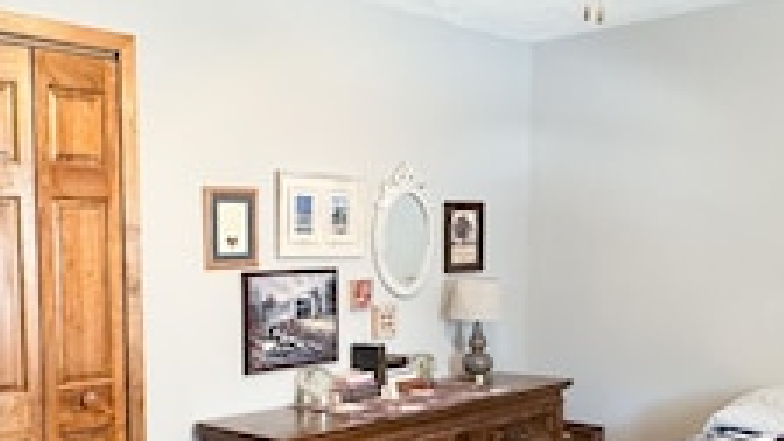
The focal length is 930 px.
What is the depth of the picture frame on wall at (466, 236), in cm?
436.3
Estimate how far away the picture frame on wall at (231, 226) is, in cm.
338.7
